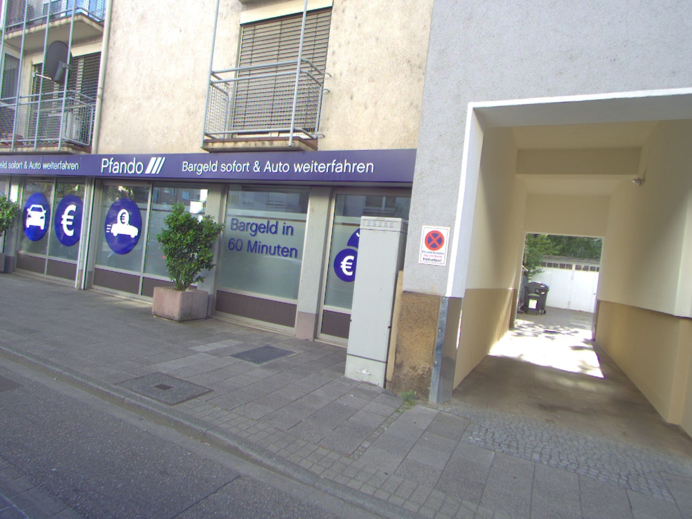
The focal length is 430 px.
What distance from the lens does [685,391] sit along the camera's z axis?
509 cm

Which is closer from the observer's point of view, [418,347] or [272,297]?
[418,347]

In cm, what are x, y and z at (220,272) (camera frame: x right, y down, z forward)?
(-235, 23, 787)

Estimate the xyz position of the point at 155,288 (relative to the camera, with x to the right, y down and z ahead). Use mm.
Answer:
(-3908, 572, 8522)

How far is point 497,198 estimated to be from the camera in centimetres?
707

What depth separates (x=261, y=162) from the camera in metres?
6.86

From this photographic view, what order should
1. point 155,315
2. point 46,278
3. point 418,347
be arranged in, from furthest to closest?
point 46,278
point 155,315
point 418,347

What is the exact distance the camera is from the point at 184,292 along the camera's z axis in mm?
7299

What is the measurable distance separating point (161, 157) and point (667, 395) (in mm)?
8503

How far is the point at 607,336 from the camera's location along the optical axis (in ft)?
36.1

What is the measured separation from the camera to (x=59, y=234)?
32.9ft

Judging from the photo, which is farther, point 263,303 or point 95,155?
point 95,155

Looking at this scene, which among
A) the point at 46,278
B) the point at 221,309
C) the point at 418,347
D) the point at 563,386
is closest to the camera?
the point at 418,347

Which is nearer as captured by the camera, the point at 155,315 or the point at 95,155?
the point at 155,315

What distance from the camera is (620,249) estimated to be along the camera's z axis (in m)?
9.95

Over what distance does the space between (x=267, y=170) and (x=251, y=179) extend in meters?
0.34

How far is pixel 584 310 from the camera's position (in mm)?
26415

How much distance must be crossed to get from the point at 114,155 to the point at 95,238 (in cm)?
184

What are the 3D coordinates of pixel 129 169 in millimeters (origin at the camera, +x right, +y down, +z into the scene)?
(-4267, -1709, 8232)

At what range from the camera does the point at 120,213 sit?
911 cm

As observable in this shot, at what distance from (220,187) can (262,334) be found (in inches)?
109

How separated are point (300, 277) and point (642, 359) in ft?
18.2

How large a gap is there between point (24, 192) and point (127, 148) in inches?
166
